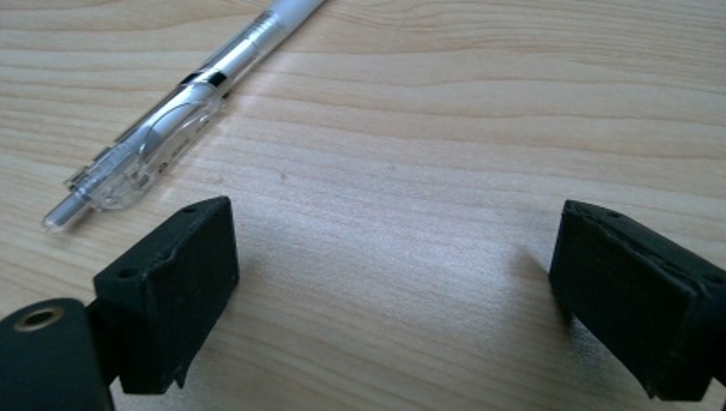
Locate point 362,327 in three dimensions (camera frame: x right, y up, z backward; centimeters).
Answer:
(0.0, -3.1, -9.4)

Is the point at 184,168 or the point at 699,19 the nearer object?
the point at 184,168

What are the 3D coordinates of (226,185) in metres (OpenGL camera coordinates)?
(-0.041, 0.006, -0.112)

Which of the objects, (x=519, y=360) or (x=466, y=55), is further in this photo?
(x=466, y=55)

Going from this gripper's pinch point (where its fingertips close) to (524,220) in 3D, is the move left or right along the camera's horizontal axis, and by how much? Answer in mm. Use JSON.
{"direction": "right", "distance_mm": 38}

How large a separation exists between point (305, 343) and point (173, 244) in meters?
0.042

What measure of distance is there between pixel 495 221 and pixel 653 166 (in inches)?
2.23

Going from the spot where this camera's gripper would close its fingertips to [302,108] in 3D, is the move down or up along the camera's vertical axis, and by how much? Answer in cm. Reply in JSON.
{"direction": "up", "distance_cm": 3.9}

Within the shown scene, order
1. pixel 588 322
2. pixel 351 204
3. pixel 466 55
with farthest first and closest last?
pixel 466 55
pixel 351 204
pixel 588 322

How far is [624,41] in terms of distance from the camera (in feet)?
0.466

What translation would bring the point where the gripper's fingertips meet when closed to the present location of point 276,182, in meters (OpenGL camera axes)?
(-0.035, 0.013, 0.000)

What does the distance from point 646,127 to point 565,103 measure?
1.05 inches

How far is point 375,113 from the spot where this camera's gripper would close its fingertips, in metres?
0.039

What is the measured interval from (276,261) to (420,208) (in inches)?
1.71

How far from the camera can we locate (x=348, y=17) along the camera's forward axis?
0.146 metres

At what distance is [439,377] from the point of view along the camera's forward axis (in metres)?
0.089

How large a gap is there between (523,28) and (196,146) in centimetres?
12.9

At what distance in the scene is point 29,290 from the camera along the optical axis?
9.8 centimetres

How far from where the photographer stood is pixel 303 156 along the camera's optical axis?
0.117m

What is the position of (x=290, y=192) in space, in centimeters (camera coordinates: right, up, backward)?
(-2.1, 0.4, -11.1)

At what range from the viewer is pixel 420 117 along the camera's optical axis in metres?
0.124

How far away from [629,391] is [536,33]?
0.407ft

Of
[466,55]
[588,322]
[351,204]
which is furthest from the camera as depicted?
[466,55]

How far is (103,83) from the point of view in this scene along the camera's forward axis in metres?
0.130

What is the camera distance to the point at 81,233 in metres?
0.105

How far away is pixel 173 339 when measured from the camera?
0.065 m
